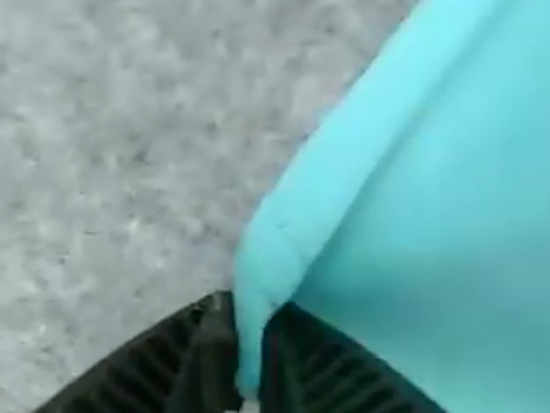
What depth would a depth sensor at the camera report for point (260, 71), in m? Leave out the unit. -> 0.118
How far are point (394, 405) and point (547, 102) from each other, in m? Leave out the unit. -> 0.048
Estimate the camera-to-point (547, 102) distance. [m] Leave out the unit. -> 0.114
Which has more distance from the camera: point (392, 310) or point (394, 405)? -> point (392, 310)
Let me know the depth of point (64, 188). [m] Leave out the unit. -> 0.125
